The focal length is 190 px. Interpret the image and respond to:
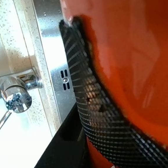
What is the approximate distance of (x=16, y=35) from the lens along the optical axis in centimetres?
44.4

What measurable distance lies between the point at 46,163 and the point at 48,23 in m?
0.312

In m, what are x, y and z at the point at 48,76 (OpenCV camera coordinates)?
(-0.070, -0.014, 0.411)

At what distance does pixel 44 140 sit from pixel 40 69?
28.5 cm

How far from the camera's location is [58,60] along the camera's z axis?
0.395 metres

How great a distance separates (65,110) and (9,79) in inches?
5.33

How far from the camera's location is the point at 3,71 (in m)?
0.456

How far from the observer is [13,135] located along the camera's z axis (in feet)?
1.782

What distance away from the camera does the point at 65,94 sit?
43.8cm

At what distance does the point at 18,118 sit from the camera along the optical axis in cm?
53.2

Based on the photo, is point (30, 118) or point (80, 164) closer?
point (80, 164)

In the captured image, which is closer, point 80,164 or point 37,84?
point 80,164

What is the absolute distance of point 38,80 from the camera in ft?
1.390

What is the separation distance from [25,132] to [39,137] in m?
0.047

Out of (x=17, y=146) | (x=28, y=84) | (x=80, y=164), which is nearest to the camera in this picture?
(x=80, y=164)

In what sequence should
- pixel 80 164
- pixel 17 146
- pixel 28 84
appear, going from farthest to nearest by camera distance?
1. pixel 17 146
2. pixel 28 84
3. pixel 80 164

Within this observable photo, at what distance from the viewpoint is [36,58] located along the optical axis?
0.389 m

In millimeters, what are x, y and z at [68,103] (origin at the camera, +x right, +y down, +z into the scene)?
(-34, 46, 452)

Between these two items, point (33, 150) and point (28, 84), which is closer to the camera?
point (28, 84)

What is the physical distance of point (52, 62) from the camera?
395mm

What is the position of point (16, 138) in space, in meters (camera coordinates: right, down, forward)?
(-0.180, 0.150, 0.552)

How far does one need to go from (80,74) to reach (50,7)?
31.7 cm
